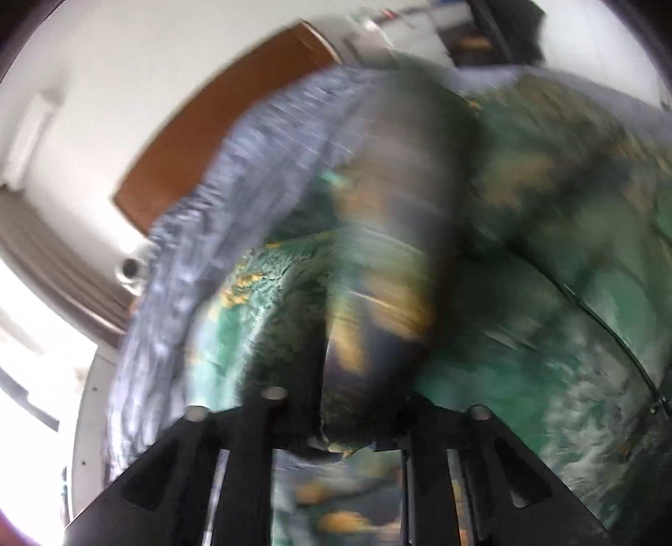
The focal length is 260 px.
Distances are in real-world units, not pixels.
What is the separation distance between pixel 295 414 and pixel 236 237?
1.763 ft

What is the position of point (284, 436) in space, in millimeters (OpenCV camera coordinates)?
(-15, 49, 68)

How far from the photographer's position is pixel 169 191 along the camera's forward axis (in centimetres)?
143.9

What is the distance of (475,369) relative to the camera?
0.421 feet

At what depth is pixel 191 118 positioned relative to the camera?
1.256 m

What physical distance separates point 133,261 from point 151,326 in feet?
4.914

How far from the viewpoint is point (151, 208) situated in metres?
1.455

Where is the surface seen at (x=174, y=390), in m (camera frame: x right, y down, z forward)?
(-0.262, 0.185, 0.340)

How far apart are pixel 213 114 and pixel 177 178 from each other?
488mm

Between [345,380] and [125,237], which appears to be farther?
[125,237]

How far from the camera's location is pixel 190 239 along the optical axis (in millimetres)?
920

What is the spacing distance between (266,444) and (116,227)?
2.337m

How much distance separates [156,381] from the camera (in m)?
0.377

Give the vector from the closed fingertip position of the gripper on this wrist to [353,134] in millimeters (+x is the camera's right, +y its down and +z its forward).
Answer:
(47, -375, 418)

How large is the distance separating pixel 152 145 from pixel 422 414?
1961mm

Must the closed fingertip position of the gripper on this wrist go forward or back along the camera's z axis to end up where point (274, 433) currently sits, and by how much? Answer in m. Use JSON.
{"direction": "back", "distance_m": 0.063}

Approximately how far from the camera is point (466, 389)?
12.5cm

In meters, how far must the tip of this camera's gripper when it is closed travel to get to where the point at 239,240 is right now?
0.463

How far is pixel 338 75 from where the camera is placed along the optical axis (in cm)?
99.8

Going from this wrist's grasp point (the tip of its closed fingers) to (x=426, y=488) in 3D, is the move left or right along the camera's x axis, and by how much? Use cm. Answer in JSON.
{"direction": "right", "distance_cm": 2.1}

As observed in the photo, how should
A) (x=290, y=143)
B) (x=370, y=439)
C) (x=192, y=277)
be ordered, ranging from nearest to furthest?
(x=370, y=439) → (x=192, y=277) → (x=290, y=143)

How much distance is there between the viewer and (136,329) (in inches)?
28.59

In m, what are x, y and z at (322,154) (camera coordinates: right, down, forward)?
(-0.027, -0.296, 0.573)

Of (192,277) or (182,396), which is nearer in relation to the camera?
(182,396)

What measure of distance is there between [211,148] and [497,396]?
5.878 feet

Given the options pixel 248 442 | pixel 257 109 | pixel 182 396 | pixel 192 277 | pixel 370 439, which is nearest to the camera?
pixel 248 442

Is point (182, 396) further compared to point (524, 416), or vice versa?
point (182, 396)
